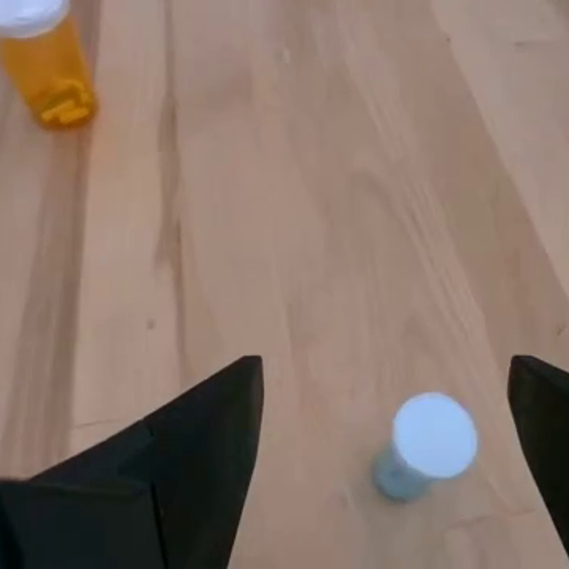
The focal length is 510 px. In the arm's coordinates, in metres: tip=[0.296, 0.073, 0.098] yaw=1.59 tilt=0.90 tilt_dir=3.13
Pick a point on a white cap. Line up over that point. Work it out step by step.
White cap: at (433, 424)
Where the gripper would land: (351, 476)
Error right in the picture ≈ 0.021 m
Error up in the picture ≈ 0.005 m
Picture right, in the arm's axes = (cos(yaw), sin(yaw)) = (cos(1.59), sin(1.59)) = (-0.019, 1.000)
Picture up, in the arm's axes = (-sin(yaw), cos(yaw)) = (-1.000, -0.019)
Move = error right × picture right + error up × picture up = 0.021 × (-0.019, 1.000) + 0.005 × (-1.000, -0.019) = (-0.005, 0.021) m
New position = tip + move = (0.296, 0.073) + (-0.005, 0.021) = (0.291, 0.094) m
Length of the move = √((-0.005)² + 0.021²) = 0.022 m
Lined up before moving (within 0.02 m)? 0.022 ≥ 0.02, so no
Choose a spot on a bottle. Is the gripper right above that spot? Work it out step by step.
Bottle: at (29, 26)
Where the gripper would land: (351, 476)
Error right in the picture ≈ -0.154 m
Error up in the picture ≈ 0.185 m
Picture right, in the arm's axes = (cos(yaw), sin(yaw)) = (cos(1.59), sin(1.59)) = (-0.019, 1.000)
Picture up, in the arm's axes = (-sin(yaw), cos(yaw)) = (-1.000, -0.019)
Move = error right × picture right + error up × picture up = -0.154 × (-0.019, 1.000) + 0.185 × (-1.000, -0.019) = (-0.182, -0.158) m
New position = tip + move = (0.296, 0.073) + (-0.182, -0.158) = (0.114, -0.085) m
Length of the move = √((-0.182)² + (-0.158)²) = 0.241 m
Lined up (within 0.02 m)? 0.241 ≥ 0.02, so no
